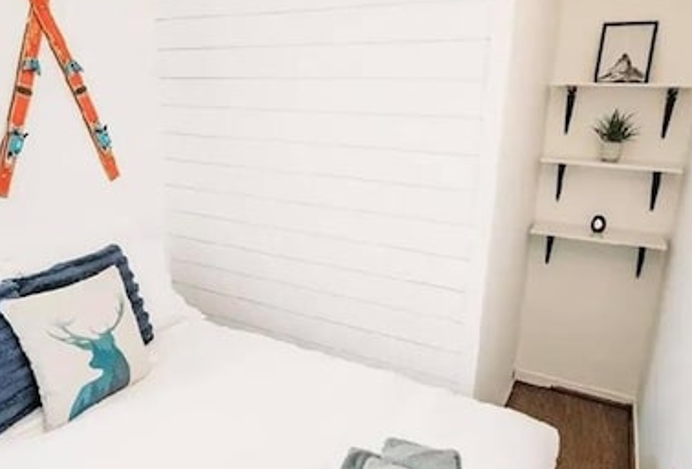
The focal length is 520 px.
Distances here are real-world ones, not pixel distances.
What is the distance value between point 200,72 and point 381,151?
3.13 feet

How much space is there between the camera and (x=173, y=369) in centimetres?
185

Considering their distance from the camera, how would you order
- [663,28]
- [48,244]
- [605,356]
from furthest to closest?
[605,356], [663,28], [48,244]

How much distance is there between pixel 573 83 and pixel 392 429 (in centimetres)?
193

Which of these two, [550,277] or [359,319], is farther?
[550,277]

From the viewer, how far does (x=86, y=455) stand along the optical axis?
55.2 inches

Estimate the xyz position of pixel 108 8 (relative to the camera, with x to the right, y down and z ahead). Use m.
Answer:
(-1.00, -0.95, 2.22)

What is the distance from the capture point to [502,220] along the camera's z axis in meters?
2.07

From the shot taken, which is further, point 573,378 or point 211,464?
point 573,378

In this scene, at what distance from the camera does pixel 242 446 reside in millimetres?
1464

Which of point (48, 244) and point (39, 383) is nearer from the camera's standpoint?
point (39, 383)

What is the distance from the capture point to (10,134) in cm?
190

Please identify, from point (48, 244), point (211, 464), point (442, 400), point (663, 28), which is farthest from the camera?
point (663, 28)

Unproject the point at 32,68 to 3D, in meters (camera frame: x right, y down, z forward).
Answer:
(-1.16, -0.61, 1.94)

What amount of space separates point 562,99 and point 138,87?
2.09m

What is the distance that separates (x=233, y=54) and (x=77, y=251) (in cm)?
104

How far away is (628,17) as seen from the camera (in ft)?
8.24

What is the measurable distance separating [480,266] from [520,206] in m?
0.63

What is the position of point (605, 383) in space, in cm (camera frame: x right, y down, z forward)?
(146, 84, 294)

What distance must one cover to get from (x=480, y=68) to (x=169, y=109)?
58.7 inches

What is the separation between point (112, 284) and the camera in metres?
1.77

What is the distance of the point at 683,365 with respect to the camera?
183 centimetres

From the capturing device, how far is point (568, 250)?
9.45 ft
